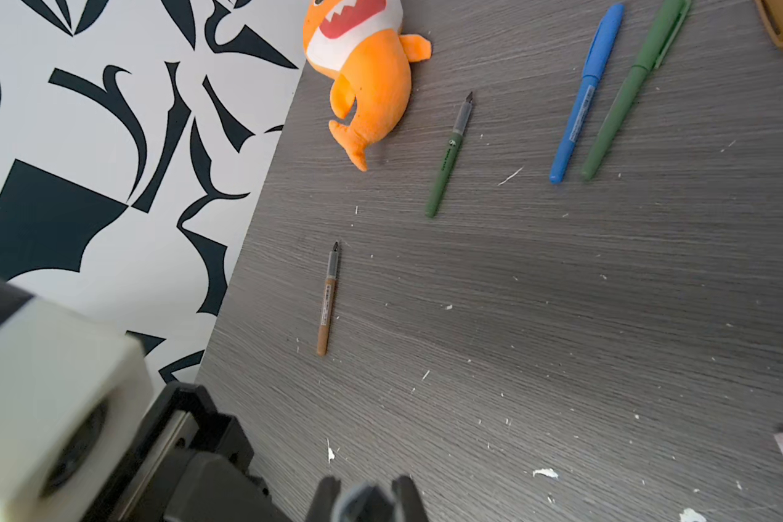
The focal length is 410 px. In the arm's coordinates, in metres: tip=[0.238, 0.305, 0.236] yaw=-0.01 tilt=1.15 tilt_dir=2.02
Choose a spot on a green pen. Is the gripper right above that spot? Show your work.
Green pen: at (669, 21)
Going straight down, the gripper lands at: (360, 497)
Error right in the picture ≈ 0.104 m
Error up in the picture ≈ 0.276 m
Picture right, in the arm's axes = (cos(yaw), sin(yaw)) = (cos(-0.01), sin(-0.01)) = (1.000, -0.010)
Picture up, in the arm's axes = (-sin(yaw), cos(yaw)) = (0.010, 1.000)
Move = error right × picture right + error up × picture up = 0.104 × (1.000, -0.010) + 0.276 × (0.010, 1.000) = (0.107, 0.275) m
New position = tip + move = (0.238, 0.305) + (0.107, 0.275) = (0.345, 0.580) m
Distance to move = √(0.107² + 0.275²) = 0.295 m
Lined up (within 0.02 m)? 0.295 ≥ 0.02, so no
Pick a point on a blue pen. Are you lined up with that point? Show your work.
Blue pen: at (607, 31)
Going straight down, the gripper lands at: (360, 497)
Error right in the picture ≈ 0.070 m
Error up in the picture ≈ 0.299 m
Picture right, in the arm's axes = (cos(yaw), sin(yaw)) = (cos(-0.01), sin(-0.01)) = (1.000, -0.010)
Picture up, in the arm's axes = (-sin(yaw), cos(yaw)) = (0.010, 1.000)
Move = error right × picture right + error up × picture up = 0.070 × (1.000, -0.010) + 0.299 × (0.010, 1.000) = (0.073, 0.298) m
New position = tip + move = (0.238, 0.305) + (0.073, 0.298) = (0.311, 0.603) m
Distance to move = √(0.073² + 0.298²) = 0.307 m
Lined up (within 0.02 m)? 0.307 ≥ 0.02, so no
